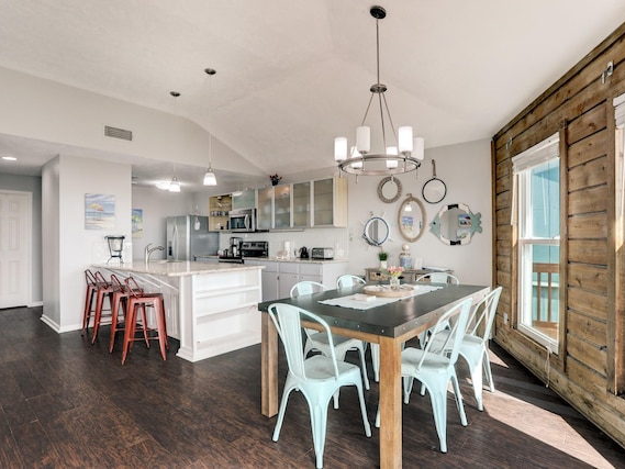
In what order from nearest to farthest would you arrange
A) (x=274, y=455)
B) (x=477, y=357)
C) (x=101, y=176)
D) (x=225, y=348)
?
(x=274, y=455)
(x=477, y=357)
(x=225, y=348)
(x=101, y=176)

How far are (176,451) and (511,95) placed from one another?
3750mm

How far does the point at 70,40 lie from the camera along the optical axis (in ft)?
11.3

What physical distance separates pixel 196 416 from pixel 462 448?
1712 mm

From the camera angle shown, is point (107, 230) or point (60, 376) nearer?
point (60, 376)

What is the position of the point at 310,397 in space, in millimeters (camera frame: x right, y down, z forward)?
(-12, 906, 2033)

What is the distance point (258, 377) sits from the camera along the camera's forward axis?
10.5 feet

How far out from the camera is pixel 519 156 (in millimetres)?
3516

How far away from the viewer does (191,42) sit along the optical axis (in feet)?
11.5

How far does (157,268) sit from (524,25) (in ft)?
13.3

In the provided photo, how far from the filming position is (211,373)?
10.7 feet

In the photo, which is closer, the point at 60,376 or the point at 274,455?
the point at 274,455

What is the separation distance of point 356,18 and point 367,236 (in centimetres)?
305

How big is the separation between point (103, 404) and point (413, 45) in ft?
12.0

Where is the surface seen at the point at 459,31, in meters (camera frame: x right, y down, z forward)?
(1.06, -1.47, 2.63)

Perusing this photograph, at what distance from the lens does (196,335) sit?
12.1ft

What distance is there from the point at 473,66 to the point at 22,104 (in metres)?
4.60

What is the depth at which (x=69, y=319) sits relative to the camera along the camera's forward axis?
4906 millimetres

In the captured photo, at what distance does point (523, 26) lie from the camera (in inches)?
94.1

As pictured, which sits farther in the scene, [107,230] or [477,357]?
[107,230]

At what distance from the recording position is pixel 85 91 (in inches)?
173

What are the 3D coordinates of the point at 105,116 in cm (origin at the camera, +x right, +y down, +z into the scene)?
(-259, -147, 459)

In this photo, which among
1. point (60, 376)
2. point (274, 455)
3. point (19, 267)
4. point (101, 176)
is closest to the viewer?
point (274, 455)
